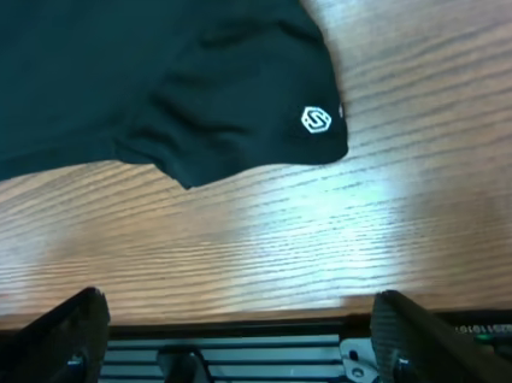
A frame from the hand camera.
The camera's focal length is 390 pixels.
Q1. hey, quick one: which side does the black garment at (51, 59) need to scoot toward to be centred horizontally in the picture?
a) left
b) right
A1. b

Q2. is the black garment at (51, 59) left or right of the logo in this picture?
a) right
b) left
A2. b

Q3. Which vertical image direction should the gripper follow to keep its distance from the black garment at (51, 59)?
a) up
b) down
A3. b

Q4. Should the logo go down or up in the frame in order to reach the black garment at (51, 59)?
a) up
b) down
A4. a

